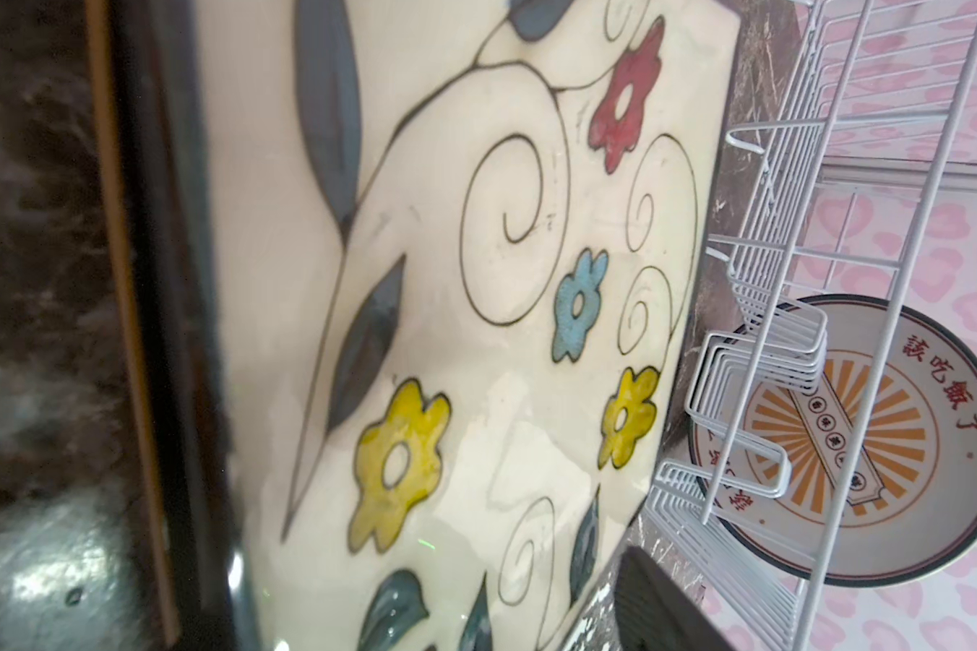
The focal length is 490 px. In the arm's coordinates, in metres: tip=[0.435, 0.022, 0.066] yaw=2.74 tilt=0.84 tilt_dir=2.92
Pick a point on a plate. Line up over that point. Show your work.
Plate: pixel (929, 482)
Spot straight below the gripper: (392, 524)
Offset right in the picture ≈ 0.341 m
Offset up in the picture ≈ -0.131 m (measured parallel to the ground, though from here the point appears above the landing spot)
Picture right, in the arm's axes = (cos(yaw), sin(yaw)) = (cos(2.74), sin(2.74)) = (-0.920, 0.391)
Picture up, in the arm's axes = (-sin(yaw), cos(yaw)) = (-0.391, -0.920)
Move = offset right × picture right + offset up × picture up = 0.341 × (-0.920, 0.391) + (-0.131) × (-0.391, -0.920) = (-0.262, 0.254) m
Goal = tip + move = (0.435, 0.022) + (-0.262, 0.254) = (0.173, 0.276) m
Distance to move = √((-0.262)² + 0.254²) = 0.365 m
Lined up already (within 0.02 m)? 0.365 ≥ 0.02, so no
